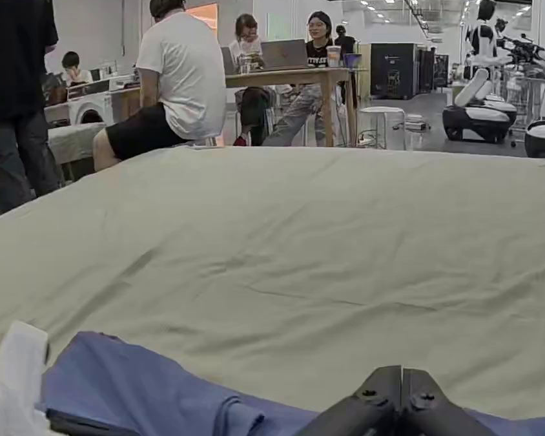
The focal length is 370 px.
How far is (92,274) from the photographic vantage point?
547 mm

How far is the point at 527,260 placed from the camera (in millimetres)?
411

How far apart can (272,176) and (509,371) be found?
753 millimetres

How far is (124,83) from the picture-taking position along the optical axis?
260.9cm

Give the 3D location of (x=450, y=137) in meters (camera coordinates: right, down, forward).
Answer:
(1.795, -0.853, 3.405)

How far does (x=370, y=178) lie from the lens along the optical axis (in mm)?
844

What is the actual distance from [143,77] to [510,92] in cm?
356.7

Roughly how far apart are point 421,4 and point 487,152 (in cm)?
572.7

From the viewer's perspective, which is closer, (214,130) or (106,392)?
(106,392)

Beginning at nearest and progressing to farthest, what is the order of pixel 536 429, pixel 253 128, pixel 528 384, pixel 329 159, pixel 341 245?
pixel 536 429 < pixel 528 384 < pixel 341 245 < pixel 329 159 < pixel 253 128

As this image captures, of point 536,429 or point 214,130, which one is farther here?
point 214,130

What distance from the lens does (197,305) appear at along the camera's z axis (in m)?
0.441

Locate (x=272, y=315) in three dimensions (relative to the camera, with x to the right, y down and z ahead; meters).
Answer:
(-0.004, 0.107, 0.405)

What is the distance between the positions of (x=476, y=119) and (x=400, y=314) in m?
3.492

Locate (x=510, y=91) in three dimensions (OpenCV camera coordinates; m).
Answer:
(2.477, -1.416, 3.207)

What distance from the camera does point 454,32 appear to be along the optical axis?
21.273ft

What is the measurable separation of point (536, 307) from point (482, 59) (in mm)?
3543

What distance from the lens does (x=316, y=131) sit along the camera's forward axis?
9.536 ft

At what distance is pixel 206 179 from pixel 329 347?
71.3cm

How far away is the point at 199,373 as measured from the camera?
13.29 inches

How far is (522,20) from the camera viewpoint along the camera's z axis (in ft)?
18.497

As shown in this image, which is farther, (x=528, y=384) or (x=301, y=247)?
(x=301, y=247)

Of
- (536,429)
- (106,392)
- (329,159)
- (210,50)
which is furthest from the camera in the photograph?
(210,50)
